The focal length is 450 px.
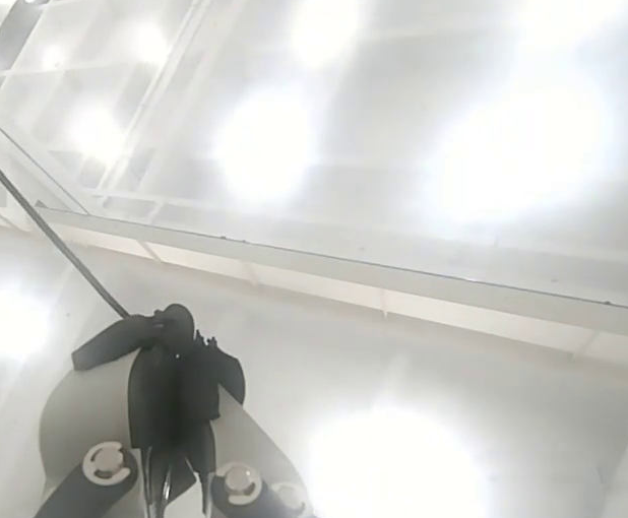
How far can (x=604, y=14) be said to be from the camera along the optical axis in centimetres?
325.1

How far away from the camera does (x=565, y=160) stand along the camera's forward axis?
2769 mm

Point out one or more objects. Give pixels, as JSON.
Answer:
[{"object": "zip tie", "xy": [45, 228]}]

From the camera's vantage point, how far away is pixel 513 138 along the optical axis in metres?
2.779

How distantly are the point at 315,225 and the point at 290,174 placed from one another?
52.0cm

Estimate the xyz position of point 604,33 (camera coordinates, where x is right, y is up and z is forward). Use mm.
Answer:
(1377, 1067, 3213)

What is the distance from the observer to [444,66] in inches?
138.38

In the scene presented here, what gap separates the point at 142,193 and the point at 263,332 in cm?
145.8

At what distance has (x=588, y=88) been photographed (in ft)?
9.809

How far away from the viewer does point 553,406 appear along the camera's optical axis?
2.431 metres

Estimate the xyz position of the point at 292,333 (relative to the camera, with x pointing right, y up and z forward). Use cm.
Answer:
(-15.9, -50.2, 301.0)

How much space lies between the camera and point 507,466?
227.1cm

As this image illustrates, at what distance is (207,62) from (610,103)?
8.487 feet

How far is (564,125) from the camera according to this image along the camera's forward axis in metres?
2.821
